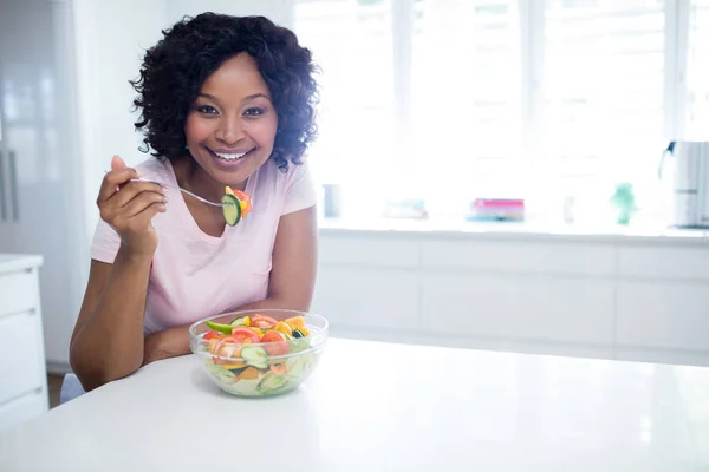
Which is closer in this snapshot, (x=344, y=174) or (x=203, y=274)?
(x=203, y=274)

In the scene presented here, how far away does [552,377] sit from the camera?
108cm

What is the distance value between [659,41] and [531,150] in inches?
28.3

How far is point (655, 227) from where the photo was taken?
113 inches

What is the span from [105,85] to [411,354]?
8.34 ft

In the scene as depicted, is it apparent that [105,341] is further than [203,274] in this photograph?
No

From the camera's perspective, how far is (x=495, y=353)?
123 cm

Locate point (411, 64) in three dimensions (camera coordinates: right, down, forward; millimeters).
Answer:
(285, -856, 3350)

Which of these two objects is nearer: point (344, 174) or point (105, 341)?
point (105, 341)

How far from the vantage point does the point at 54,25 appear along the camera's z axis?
10.0 feet

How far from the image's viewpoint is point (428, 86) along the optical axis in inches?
130

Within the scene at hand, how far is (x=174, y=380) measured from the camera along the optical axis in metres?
1.07

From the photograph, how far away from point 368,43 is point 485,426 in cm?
275

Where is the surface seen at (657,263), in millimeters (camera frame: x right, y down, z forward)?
(1171, 107, 2598)

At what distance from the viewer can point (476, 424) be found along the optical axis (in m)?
0.89

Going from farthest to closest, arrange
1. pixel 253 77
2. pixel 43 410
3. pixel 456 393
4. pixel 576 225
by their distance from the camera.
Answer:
pixel 576 225 → pixel 43 410 → pixel 253 77 → pixel 456 393

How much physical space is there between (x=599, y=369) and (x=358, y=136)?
7.98 ft

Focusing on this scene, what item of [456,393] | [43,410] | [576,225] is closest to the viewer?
[456,393]

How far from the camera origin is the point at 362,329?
9.79 feet

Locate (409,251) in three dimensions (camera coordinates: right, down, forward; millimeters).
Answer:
(235, 68, 2881)

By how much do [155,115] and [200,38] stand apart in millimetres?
199

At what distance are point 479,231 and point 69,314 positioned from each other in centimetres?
200

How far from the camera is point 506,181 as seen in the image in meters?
3.25
